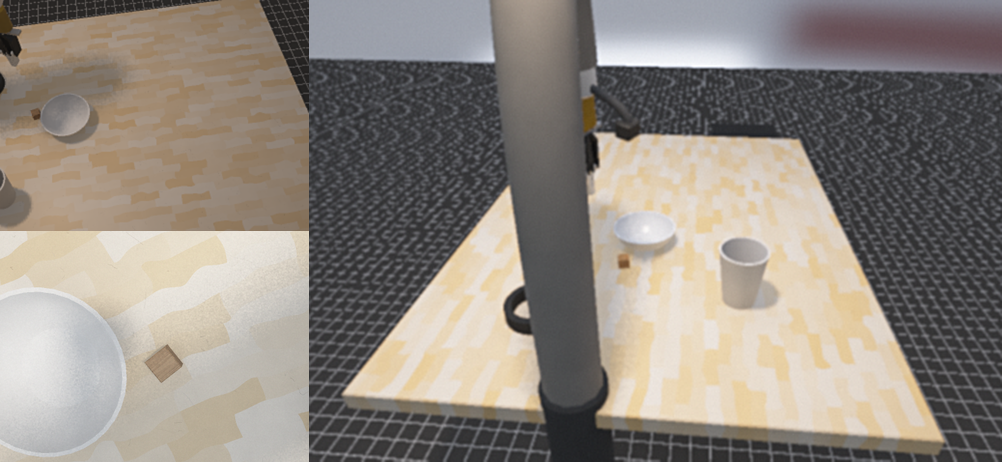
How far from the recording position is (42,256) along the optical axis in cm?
26.7

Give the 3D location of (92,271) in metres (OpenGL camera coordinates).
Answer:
(-0.047, 0.057, -0.263)

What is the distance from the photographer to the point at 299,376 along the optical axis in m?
0.247

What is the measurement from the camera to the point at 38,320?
0.858ft

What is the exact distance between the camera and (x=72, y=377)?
26.8 centimetres

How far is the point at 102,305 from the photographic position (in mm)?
264

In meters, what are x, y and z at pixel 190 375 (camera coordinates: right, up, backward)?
(0.029, -0.024, -0.259)

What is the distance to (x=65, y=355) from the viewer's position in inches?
10.52

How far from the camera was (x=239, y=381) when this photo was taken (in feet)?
0.834

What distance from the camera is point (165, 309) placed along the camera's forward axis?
10.13 inches

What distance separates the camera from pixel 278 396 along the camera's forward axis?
25.1cm
